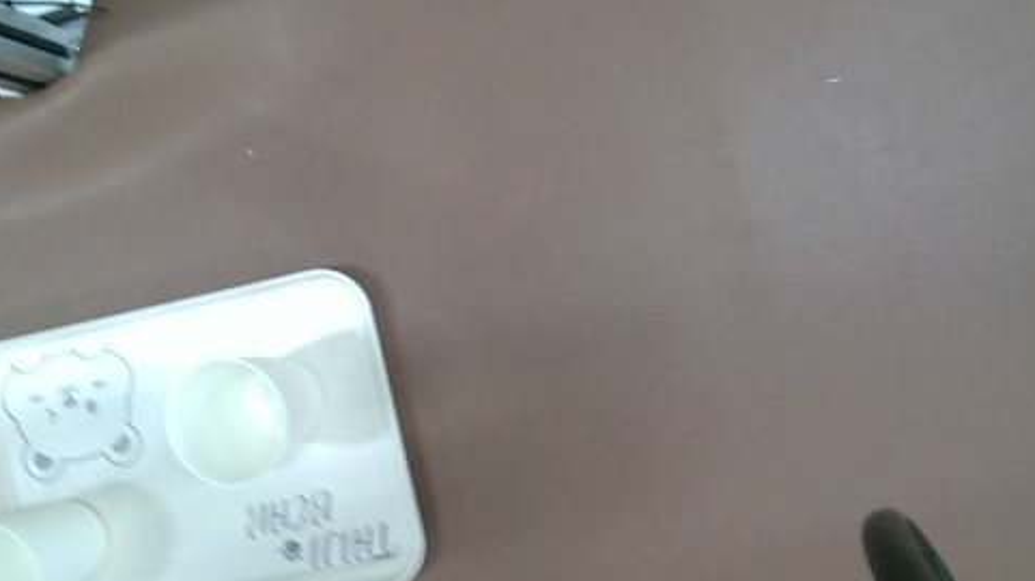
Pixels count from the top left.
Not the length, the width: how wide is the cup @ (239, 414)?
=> 9.7 centimeters
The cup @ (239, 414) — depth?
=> 57.4 centimeters
